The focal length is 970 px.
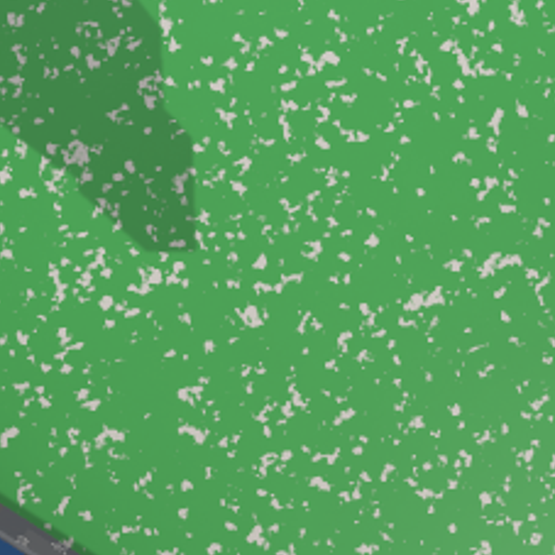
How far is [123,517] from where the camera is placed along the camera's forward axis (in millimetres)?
212

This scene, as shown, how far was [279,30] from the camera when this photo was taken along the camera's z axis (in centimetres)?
21.0

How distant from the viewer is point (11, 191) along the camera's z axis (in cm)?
20.6

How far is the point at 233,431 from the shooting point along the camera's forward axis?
0.699 ft

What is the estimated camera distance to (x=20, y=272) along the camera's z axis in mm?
207

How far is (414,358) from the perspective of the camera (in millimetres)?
216
